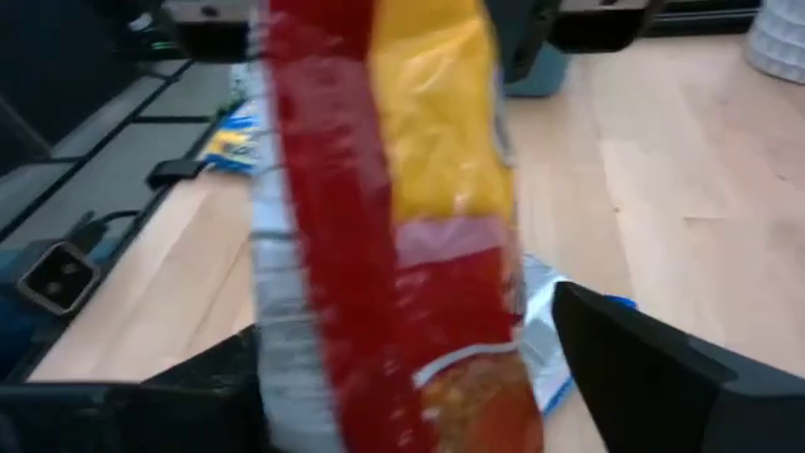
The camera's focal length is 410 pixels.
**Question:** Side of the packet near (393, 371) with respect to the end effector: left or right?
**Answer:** Left

